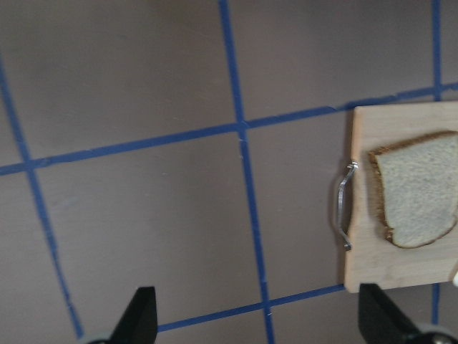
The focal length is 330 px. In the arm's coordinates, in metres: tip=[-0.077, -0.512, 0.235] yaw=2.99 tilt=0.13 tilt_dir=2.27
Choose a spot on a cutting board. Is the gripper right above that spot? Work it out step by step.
Cutting board: at (374, 261)
Where the gripper would land: (221, 185)
Gap right in the picture ≈ 0.200 m
Gap up in the picture ≈ -0.108 m
Picture right, in the arm's axes = (cos(yaw), sin(yaw)) = (cos(2.99), sin(2.99)) = (-0.989, 0.151)
Picture up, in the arm's axes = (-sin(yaw), cos(yaw)) = (-0.151, -0.989)
Move = gap right × picture right + gap up × picture up = 0.200 × (-0.989, 0.151) + (-0.108) × (-0.151, -0.989) = (-0.181, 0.137) m
Goal = tip + move = (-0.077, -0.512) + (-0.181, 0.137) = (-0.258, -0.375) m
Length of the move = √((-0.181)² + 0.137²) = 0.227 m
Lined up (within 0.02 m)? 0.227 ≥ 0.02, so no
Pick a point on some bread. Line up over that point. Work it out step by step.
Bread: at (416, 170)
Where the gripper would land: (221, 185)
Gap right in the picture ≈ 0.232 m
Gap up in the picture ≈ 0.015 m
Picture right, in the arm's axes = (cos(yaw), sin(yaw)) = (cos(2.99), sin(2.99)) = (-0.989, 0.151)
Picture up, in the arm's axes = (-sin(yaw), cos(yaw)) = (-0.151, -0.989)
Move = gap right × picture right + gap up × picture up = 0.232 × (-0.989, 0.151) + 0.015 × (-0.151, -0.989) = (-0.232, 0.020) m
Goal = tip + move = (-0.077, -0.512) + (-0.232, 0.020) = (-0.309, -0.492) m
Length of the move = √((-0.232)² + 0.020²) = 0.233 m
Already lined up (within 0.02 m)? 0.233 ≥ 0.02, so no
